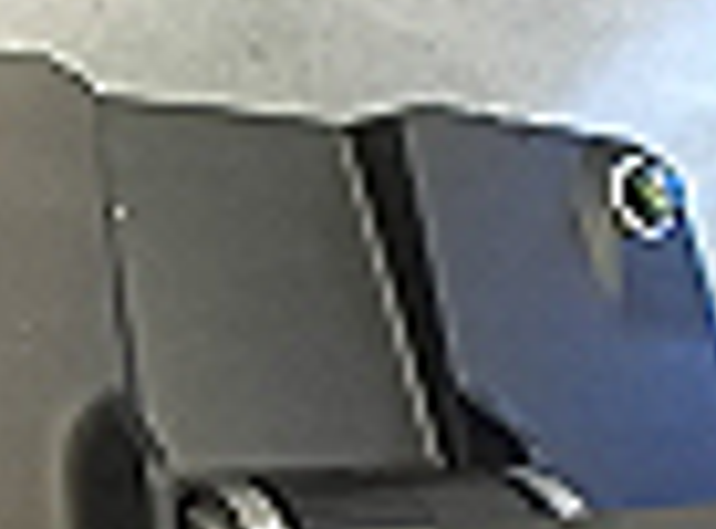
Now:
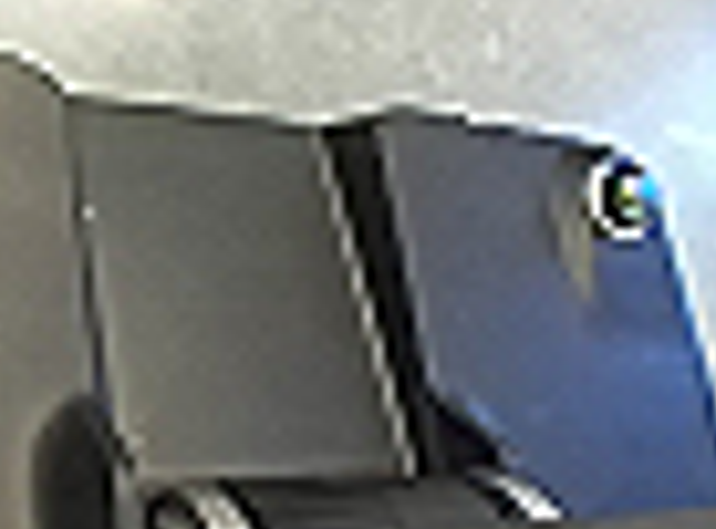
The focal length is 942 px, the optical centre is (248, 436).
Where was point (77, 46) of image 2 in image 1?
[104, 46]
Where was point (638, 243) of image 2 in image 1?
[661, 240]
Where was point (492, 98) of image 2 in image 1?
[514, 95]
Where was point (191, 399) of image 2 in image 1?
[220, 395]
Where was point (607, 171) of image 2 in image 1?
[629, 168]
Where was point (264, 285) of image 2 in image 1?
[290, 282]
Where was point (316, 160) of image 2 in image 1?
[340, 158]
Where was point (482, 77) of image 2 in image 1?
[501, 74]
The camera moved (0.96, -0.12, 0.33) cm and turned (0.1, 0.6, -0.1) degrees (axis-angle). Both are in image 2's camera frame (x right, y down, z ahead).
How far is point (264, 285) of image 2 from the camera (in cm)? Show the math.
Match in image 1: (290, 282)
Lens distortion: small
Corrected for the turn = (290, 282) rotated by (-0.1, -0.6, 0.1) degrees = (280, 284)
Parallax in x = 280 − 264 = 16 px
Pixels from centre = 280 − 248 = 32 px
Depth = (focal length × move right − pixels from centre × move ahead) / parallax = (942 × 0.96 − 32 × 0.33) / 16 = (904.32 − 10.56) / 16 = 893.76 / 16 = 55.9 cm
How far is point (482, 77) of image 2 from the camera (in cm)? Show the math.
Match in image 1: (501, 74)
Lens distortion: small
Corrected for the turn = (501, 74) rotated by (-0.1, -0.6, 0.1) degrees = (491, 77)
Parallax in x = 491 − 482 = 9 px, too small to triangulate
Depth ≈ 99.3 cm
